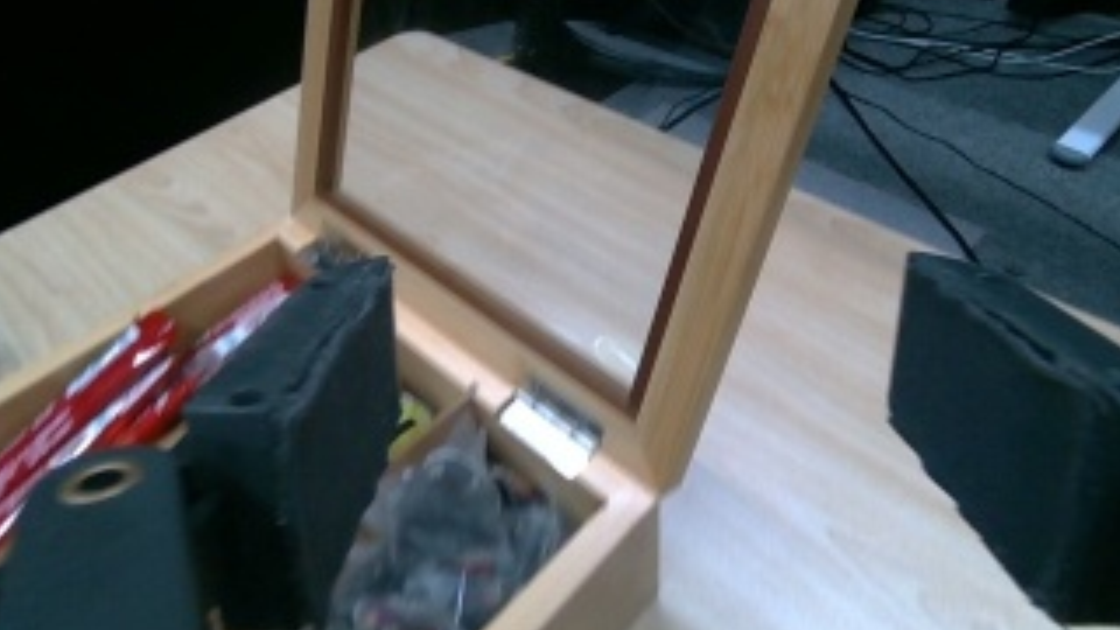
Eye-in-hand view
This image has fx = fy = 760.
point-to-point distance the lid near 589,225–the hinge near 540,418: 0.075 metres
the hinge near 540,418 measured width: 0.019 metres
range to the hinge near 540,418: 0.271 metres
